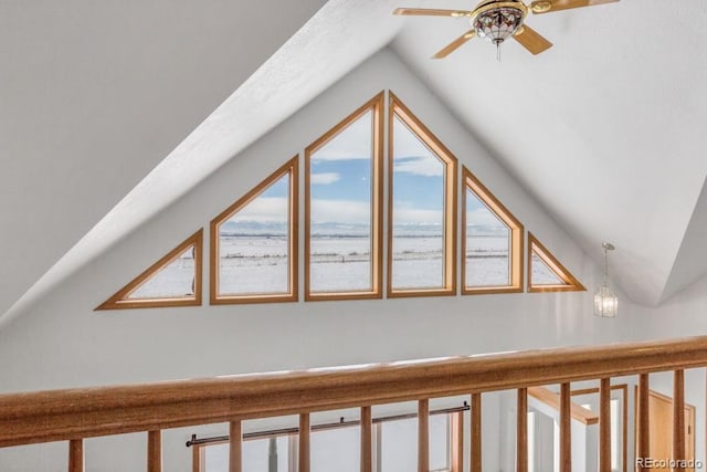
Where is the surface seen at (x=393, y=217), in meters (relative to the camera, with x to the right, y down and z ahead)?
(0.41, -0.19, 4.79)

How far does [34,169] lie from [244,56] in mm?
926

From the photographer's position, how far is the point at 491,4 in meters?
2.25

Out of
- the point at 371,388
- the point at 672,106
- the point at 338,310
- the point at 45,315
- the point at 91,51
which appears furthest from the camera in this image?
the point at 338,310

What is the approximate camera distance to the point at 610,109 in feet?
11.3

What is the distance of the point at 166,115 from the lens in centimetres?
197

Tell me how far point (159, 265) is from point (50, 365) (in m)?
1.14

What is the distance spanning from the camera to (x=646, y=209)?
4.07 metres

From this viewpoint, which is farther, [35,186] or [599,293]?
[599,293]

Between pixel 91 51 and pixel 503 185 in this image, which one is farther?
pixel 503 185

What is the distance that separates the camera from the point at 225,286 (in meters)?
4.35

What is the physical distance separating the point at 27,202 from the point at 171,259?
2.26m

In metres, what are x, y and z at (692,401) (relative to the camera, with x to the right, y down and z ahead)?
(3.20, 1.56, 4.47)

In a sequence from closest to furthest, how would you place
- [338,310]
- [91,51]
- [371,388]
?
[371,388] < [91,51] < [338,310]

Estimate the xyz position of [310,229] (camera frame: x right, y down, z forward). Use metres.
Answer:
(-0.41, -0.06, 4.55)

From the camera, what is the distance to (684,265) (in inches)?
177

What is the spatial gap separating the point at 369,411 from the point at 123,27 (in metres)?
1.55

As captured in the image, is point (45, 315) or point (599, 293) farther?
point (599, 293)

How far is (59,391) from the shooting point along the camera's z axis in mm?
731

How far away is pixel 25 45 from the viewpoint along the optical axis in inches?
60.4

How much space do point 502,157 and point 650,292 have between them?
7.32 feet

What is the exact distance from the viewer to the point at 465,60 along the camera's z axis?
4.04 metres

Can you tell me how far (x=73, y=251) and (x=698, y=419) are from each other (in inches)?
220
